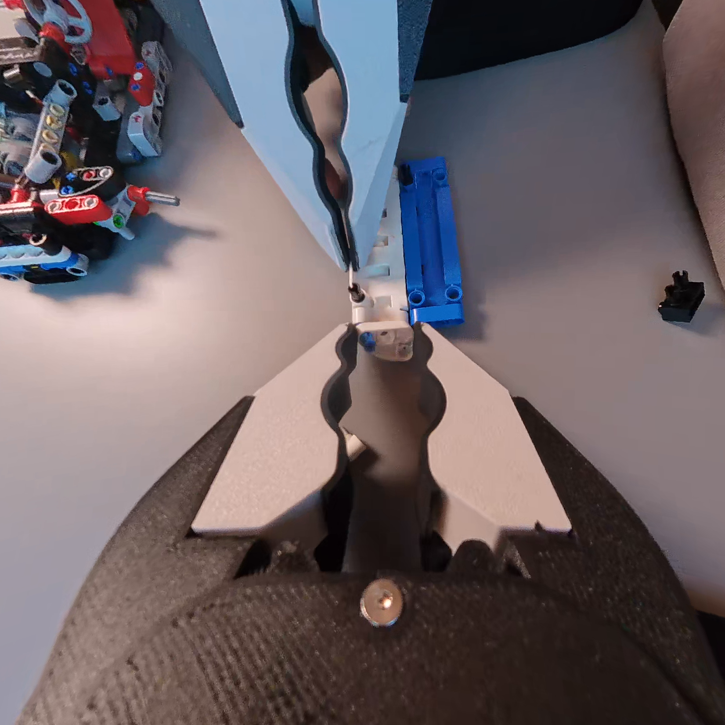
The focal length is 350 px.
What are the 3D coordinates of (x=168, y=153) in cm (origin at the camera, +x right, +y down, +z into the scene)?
(-10.7, -11.7, 20.4)

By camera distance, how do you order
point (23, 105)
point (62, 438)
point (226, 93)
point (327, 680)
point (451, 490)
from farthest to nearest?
point (23, 105), point (62, 438), point (226, 93), point (451, 490), point (327, 680)

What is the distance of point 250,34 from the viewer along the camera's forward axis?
115mm

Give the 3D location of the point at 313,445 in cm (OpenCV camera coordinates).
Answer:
(-1.1, 1.9, 8.1)

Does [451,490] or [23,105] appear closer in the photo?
[451,490]

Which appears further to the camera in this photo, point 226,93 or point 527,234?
point 527,234

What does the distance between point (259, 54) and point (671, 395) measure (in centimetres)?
19.9

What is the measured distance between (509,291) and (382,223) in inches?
2.67

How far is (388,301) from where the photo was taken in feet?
0.520

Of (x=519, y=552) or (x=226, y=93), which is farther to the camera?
(x=226, y=93)

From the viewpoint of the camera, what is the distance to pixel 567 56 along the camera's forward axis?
7.82 inches

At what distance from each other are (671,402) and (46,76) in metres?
0.302

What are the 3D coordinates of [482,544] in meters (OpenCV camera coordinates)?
(0.021, 0.031, 0.059)

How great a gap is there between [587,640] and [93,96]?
28.3 cm

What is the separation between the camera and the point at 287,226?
18.3 cm

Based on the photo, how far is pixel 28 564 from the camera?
0.482 ft

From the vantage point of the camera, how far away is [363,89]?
0.120 m

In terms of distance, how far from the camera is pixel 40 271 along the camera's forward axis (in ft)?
0.580

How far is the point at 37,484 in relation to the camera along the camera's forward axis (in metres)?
0.156

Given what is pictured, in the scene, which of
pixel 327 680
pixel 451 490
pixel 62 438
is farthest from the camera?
pixel 62 438

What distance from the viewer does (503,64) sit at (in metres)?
0.202

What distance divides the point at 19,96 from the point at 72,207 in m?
0.069

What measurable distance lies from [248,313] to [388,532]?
0.114 metres
